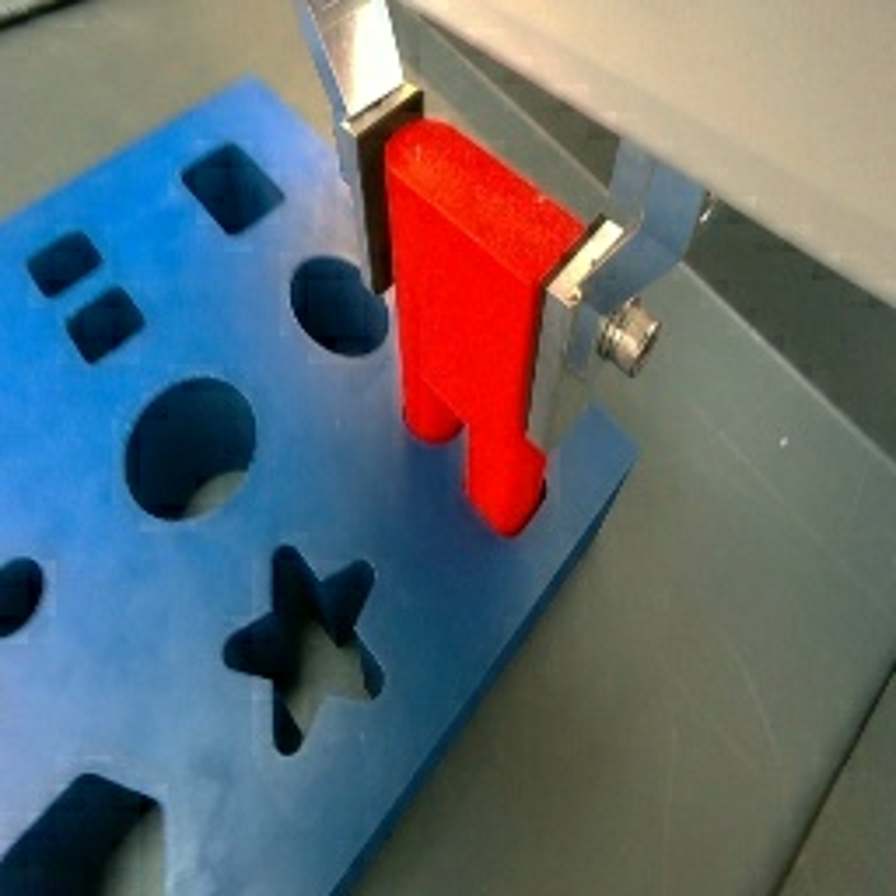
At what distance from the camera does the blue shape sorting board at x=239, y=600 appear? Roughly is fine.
approx. 161 mm
